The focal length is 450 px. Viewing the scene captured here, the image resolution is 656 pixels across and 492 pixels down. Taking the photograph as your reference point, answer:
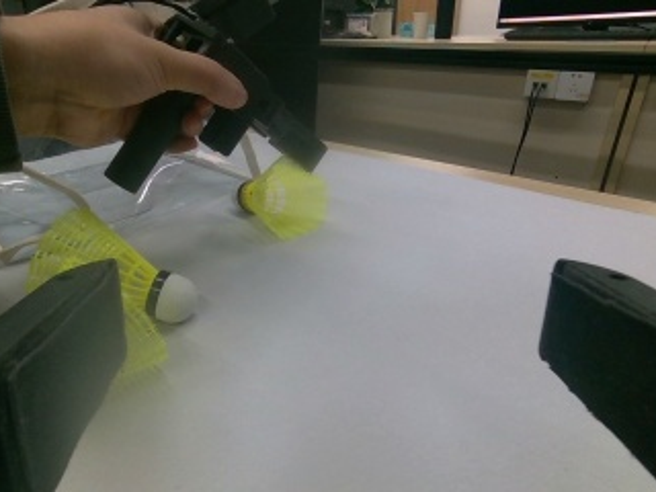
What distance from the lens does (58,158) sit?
523 millimetres

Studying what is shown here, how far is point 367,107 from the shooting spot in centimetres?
174.6

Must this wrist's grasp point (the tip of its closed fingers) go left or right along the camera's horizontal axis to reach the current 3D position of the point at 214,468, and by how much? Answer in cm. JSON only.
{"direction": "left", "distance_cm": 4.3}

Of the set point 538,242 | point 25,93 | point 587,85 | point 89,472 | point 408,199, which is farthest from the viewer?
point 587,85

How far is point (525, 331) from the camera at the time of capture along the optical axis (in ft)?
0.799

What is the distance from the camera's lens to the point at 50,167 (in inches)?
19.58

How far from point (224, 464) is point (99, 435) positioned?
0.056 metres

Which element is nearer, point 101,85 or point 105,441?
point 105,441

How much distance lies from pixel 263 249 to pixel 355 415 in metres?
0.162

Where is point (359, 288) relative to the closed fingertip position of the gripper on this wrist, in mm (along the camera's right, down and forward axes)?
(19, 20, 166)

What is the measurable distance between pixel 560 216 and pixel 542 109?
1.169 metres

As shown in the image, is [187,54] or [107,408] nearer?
[107,408]

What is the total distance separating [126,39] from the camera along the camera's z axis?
220 mm

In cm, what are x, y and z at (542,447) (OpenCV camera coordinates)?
(8.2, 7.8, 17.8)

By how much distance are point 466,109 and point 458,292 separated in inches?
54.52

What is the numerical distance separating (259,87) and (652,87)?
52.70 inches

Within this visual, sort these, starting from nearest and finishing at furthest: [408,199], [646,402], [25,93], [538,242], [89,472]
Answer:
1. [646,402]
2. [89,472]
3. [25,93]
4. [538,242]
5. [408,199]

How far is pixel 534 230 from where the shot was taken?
0.355m

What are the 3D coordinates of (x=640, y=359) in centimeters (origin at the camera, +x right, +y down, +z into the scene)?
(5.0, 1.8, 7.5)

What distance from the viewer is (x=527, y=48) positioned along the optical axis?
133.4cm

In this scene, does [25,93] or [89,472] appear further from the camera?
[25,93]

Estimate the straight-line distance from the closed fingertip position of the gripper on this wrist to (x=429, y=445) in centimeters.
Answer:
10.4

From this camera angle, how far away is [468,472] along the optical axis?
167 mm

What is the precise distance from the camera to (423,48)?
1.535 m

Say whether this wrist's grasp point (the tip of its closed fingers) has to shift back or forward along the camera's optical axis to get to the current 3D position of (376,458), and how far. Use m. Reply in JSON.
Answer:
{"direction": "forward", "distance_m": 0.058}

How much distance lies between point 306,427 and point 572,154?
144.7 cm

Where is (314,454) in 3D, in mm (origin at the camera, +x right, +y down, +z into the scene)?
(-5, 80, 171)
